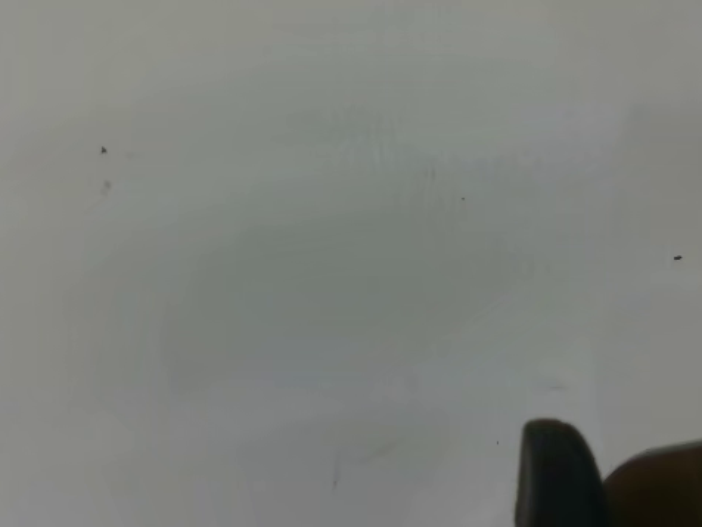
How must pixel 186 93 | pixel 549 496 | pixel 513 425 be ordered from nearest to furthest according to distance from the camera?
pixel 549 496 → pixel 513 425 → pixel 186 93

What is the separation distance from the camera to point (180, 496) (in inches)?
16.30

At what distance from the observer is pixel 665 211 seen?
1.472 feet

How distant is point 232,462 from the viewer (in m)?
0.42

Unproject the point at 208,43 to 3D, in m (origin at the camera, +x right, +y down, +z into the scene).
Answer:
(-0.077, -0.120, 0.498)

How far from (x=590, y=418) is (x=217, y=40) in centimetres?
27.9

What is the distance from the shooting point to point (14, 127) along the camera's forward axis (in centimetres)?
48.6

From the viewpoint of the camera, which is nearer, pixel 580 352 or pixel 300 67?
pixel 580 352

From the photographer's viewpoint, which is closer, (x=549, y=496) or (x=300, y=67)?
(x=549, y=496)

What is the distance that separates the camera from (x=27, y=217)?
468 millimetres

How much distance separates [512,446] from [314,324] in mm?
110

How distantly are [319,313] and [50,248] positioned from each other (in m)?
0.14

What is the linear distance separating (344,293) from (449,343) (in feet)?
0.19

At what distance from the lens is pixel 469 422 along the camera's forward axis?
0.42 meters

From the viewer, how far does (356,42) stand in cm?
49.3

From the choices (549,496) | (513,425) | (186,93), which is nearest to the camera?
(549,496)

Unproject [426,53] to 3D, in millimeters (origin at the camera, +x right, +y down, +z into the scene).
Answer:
(41, -113, 488)

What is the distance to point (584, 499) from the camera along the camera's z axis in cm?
10.0

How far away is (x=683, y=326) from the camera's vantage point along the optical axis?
428mm

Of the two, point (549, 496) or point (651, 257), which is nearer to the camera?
point (549, 496)

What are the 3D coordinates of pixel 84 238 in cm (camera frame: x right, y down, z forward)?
(-13.4, -1.3, 46.2)

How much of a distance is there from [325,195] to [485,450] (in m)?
0.15

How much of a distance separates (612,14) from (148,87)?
0.25 m
